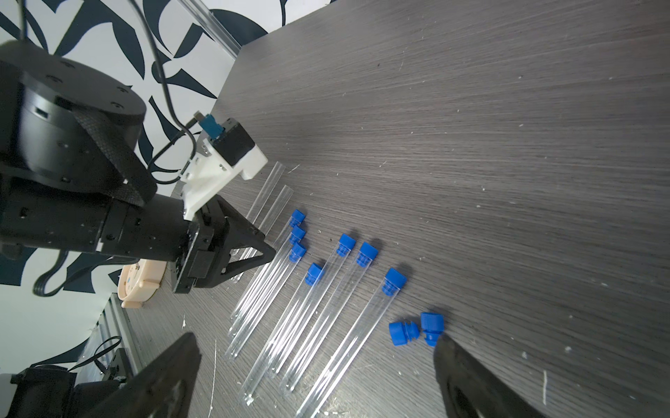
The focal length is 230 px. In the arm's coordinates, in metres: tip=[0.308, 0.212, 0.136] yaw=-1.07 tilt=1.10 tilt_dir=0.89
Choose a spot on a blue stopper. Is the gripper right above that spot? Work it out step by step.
Blue stopper: pixel (403, 331)
Where the gripper would land: (419, 347)
Error right in the image ≈ -0.007 m
Error up in the image ≈ 0.011 m
Image right, in the arm's axes = (cos(yaw), sin(yaw)) = (cos(-1.07), sin(-1.07)) = (0.480, -0.877)
Image up, in the arm's axes = (-sin(yaw), cos(yaw)) = (0.877, 0.480)
Move = error right * image right + error up * image up = -0.007 * (0.480, -0.877) + 0.011 * (0.877, 0.480) = (0.006, 0.011) m
New position = tip + move = (0.308, 0.212) + (0.006, 0.011) = (0.314, 0.223) m
Distance to move = sqrt(0.006^2 + 0.011^2) = 0.013 m
Lined up (within 0.02 m)? 0.013 < 0.02, so yes
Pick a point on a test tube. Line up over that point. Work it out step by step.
Test tube: pixel (317, 334)
Where the gripper would land: (419, 347)
Error right in the image ≈ -0.100 m
Error up in the image ≈ 0.010 m
Image right, in the arm's axes = (cos(yaw), sin(yaw)) = (cos(-1.07), sin(-1.07)) = (0.480, -0.877)
Image up, in the arm's axes = (-sin(yaw), cos(yaw)) = (0.877, 0.480)
Move = error right * image right + error up * image up = -0.100 * (0.480, -0.877) + 0.010 * (0.877, 0.480) = (-0.039, 0.092) m
New position = tip + move = (0.308, 0.212) + (-0.039, 0.092) = (0.269, 0.304) m
Distance to move = sqrt((-0.039)^2 + 0.092^2) = 0.100 m
Lined up already (within 0.02 m)? 0.100 >= 0.02, so no
